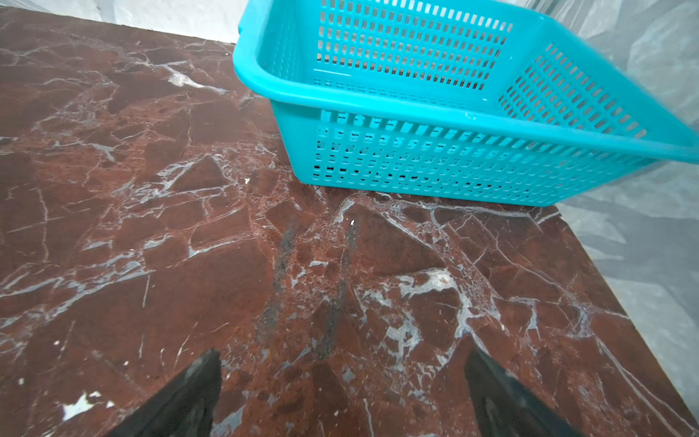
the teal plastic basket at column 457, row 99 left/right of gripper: right
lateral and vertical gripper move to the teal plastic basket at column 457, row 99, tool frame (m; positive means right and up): (0.179, 0.073)
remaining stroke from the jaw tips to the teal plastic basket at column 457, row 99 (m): 0.339
